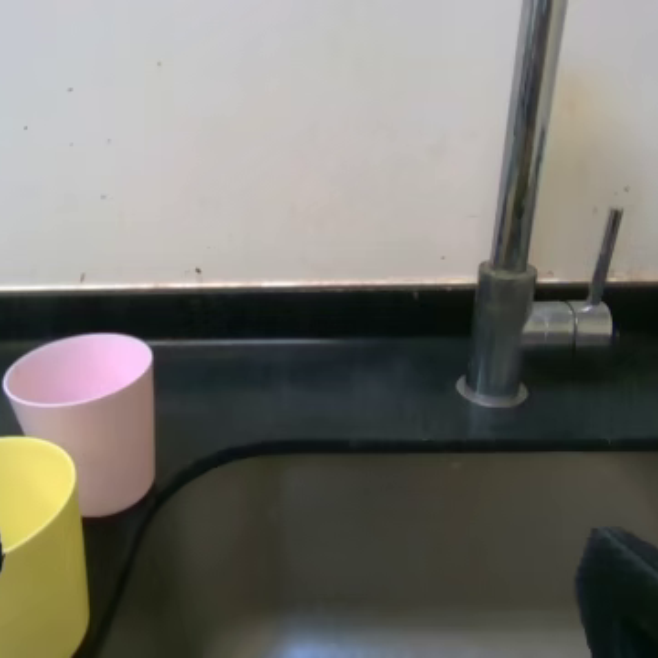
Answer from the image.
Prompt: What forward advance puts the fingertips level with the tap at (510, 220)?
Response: It's 0.303 metres.

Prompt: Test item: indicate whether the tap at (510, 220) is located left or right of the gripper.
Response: Confirmed: right.

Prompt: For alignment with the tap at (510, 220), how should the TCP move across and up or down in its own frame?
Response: It's 0.136 metres right and 0.040 metres down.

